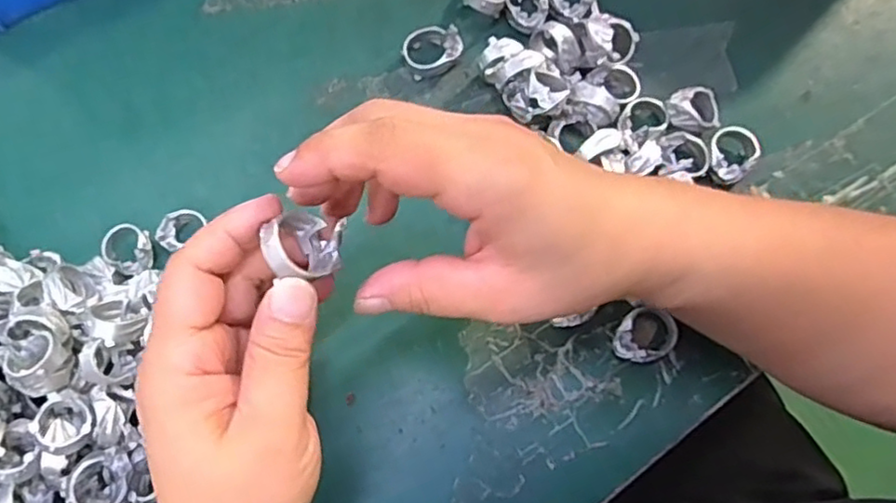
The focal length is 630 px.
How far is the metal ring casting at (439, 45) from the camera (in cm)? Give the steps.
Endpoints: (401, 50), (464, 50)
Physical span ≈ 3.5 cm
Span in pixels = 464 − 401 = 63 px
Distance = focal length × physical span / span in pixels = 630 × 3.5 / 63 = 35.0 cm
